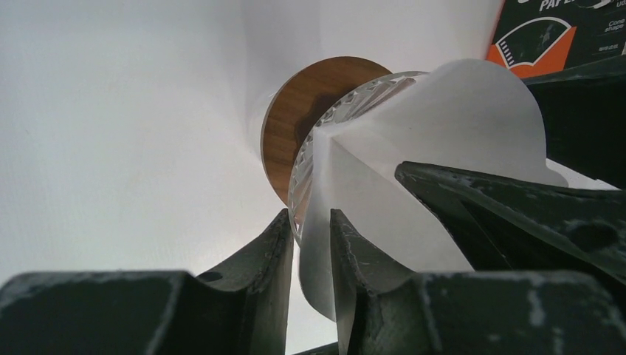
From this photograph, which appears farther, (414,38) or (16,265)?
(414,38)

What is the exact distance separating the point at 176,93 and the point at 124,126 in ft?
0.175

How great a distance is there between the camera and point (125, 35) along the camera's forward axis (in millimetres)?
265

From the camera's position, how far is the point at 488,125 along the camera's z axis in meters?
0.123

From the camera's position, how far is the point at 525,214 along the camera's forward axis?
0.290 ft

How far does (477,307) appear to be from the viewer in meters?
0.031

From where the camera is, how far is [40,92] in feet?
0.837

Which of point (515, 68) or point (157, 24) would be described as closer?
point (157, 24)

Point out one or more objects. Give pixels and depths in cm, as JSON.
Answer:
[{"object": "dripper", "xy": [306, 111], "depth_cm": 17.6}, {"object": "coffee filter", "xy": [443, 126], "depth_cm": 12.7}]

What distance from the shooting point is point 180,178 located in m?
0.299

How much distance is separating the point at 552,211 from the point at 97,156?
1.048 feet

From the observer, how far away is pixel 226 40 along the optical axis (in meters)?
0.288

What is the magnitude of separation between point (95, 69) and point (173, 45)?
0.066 m

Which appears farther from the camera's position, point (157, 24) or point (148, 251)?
point (148, 251)

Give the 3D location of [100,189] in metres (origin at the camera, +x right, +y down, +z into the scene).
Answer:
(-0.191, 0.010, 0.281)

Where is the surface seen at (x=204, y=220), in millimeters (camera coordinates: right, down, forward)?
(-109, 42, 313)

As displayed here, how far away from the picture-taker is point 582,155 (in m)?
0.132
